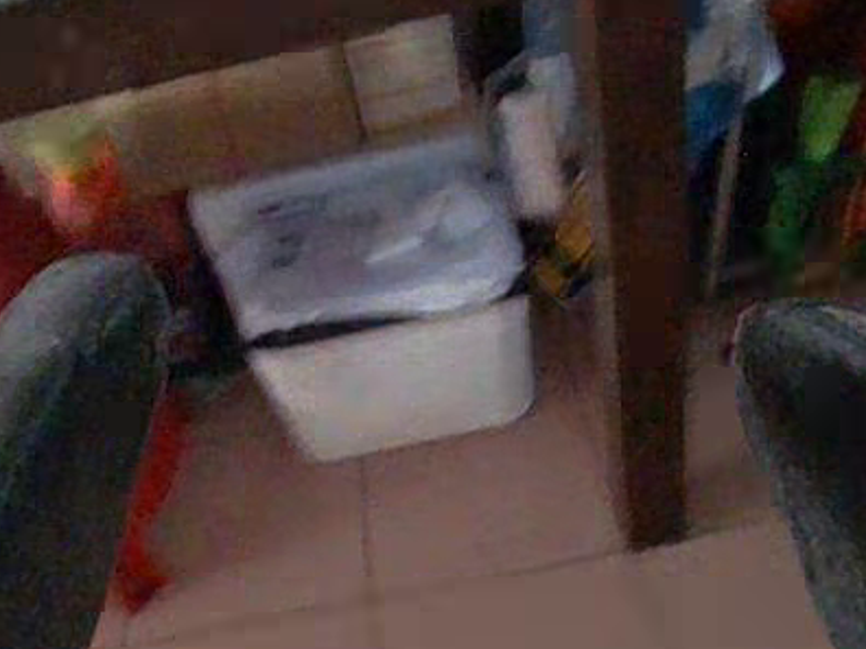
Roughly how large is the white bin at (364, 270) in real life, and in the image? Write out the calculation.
True size ≈ 34.7 cm
Opposite edges: (340, 163), (404, 444)
Size in the image = √((404 − 340)² + (444 − 163)²) = 288 px
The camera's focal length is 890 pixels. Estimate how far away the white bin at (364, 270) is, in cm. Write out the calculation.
Distance = focal length × true size ÷ size in the image = 890 × 34.7 ÷ 288 = 107.2 cm
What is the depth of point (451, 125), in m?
1.089
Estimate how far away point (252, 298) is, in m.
0.958
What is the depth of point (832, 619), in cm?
8.1
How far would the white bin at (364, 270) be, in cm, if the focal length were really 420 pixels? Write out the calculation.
Distance = focal length × true size ÷ size in the image = 420 × 34.7 ÷ 288 = 50.6 cm
